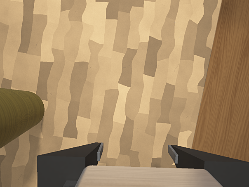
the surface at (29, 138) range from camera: 21.5 centimeters
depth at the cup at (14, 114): 14.6 centimeters
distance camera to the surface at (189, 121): 21.4 centimeters
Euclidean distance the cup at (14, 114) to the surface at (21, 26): 14.4 centimeters
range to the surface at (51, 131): 21.5 centimeters
